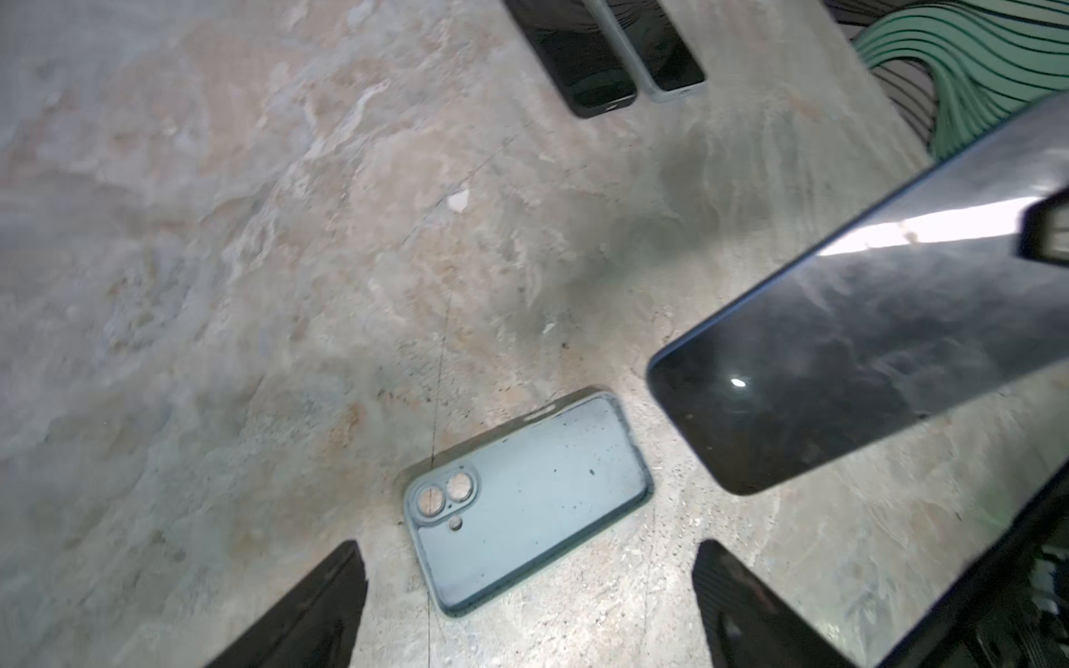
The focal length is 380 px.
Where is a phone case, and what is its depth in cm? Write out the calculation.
Pixel: (558, 476)
Opposite edges: (419, 559), (630, 433)
Size in the image = √((630 − 419)² + (559 − 433)²) = 246 px
Physical size ≈ 15.0 cm
Distance from the camera = focal length × physical size / size in the image = 380 × 15.0 / 246 = 23.2 cm
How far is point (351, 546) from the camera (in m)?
0.093
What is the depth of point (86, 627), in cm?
17.3
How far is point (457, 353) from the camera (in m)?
0.250
